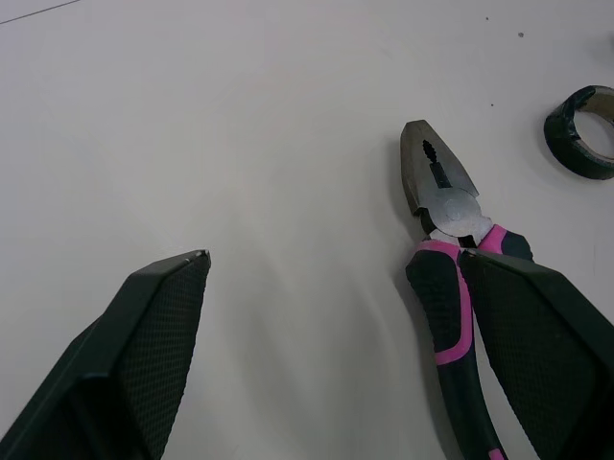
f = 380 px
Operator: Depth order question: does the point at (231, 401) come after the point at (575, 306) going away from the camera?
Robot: Yes
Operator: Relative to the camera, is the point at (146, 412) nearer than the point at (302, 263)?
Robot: Yes
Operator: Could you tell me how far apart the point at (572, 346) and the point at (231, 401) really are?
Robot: 4.2 inches
